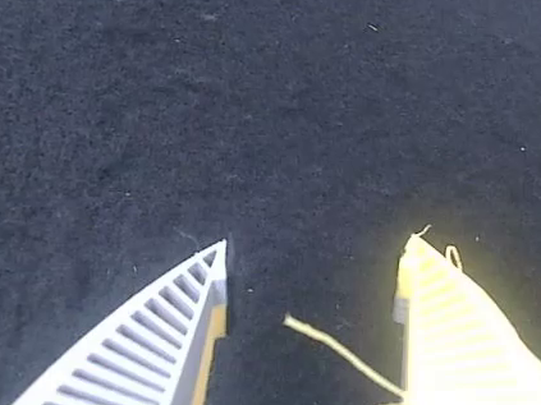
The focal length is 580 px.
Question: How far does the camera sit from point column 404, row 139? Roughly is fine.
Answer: 0.21 metres

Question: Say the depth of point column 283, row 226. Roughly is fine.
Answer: 0.19 metres

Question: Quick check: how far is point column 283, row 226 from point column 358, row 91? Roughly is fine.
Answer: 0.06 metres

